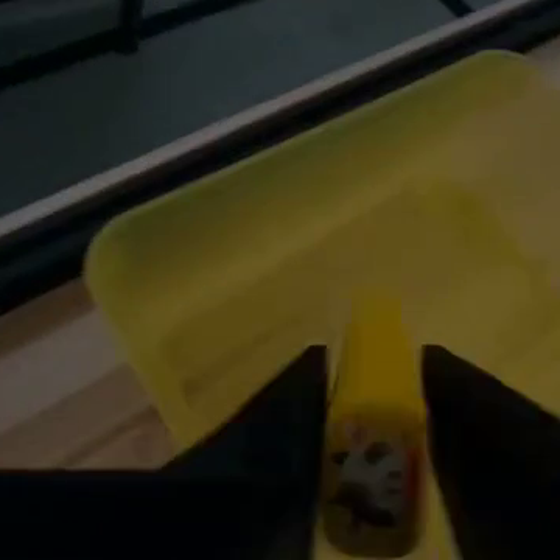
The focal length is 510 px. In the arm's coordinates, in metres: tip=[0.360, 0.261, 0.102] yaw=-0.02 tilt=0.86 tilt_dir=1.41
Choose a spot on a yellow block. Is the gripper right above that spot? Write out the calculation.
Yellow block: pixel (372, 408)
Spot straight below the gripper: (377, 371)
Gap right in the image ≈ -0.007 m
Gap up in the image ≈ -0.015 m
Image right, in the arm's axes = (cos(yaw), sin(yaw)) = (cos(-0.02), sin(-0.02)) = (1.000, -0.020)
Image up, in the arm's axes = (-sin(yaw), cos(yaw)) = (0.020, 1.000)
Move = gap right · image right + gap up · image up = -0.007 · (1.000, -0.020) + (-0.015) · (0.020, 1.000) = (-0.007, -0.015) m
New position = tip + move = (0.360, 0.261) + (-0.007, -0.015) = (0.353, 0.246) m
Length of the move = √((-0.007)² + (-0.015)²) = 0.017 m
Lined up (within 0.02 m)? 0.017 < 0.02, so yes
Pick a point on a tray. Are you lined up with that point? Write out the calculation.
Tray: pixel (483, 234)
Spot straight below the gripper: (377, 371)
Gap right in the image ≈ 0.074 m
Gap up in the image ≈ 0.097 m
Image right, in the arm's axes = (cos(yaw), sin(yaw)) = (cos(-0.02), sin(-0.02)) = (1.000, -0.020)
Image up, in the arm's axes = (-sin(yaw), cos(yaw)) = (0.020, 1.000)
Move = gap right · image right + gap up · image up = 0.074 · (1.000, -0.020) + 0.097 · (0.020, 1.000) = (0.076, 0.096) m
New position = tip + move = (0.360, 0.261) + (0.076, 0.096) = (0.436, 0.357) m
Length of the move = √(0.076² + 0.096²) = 0.122 m
Lined up (within 0.02 m)? 0.122 ≥ 0.02, so no
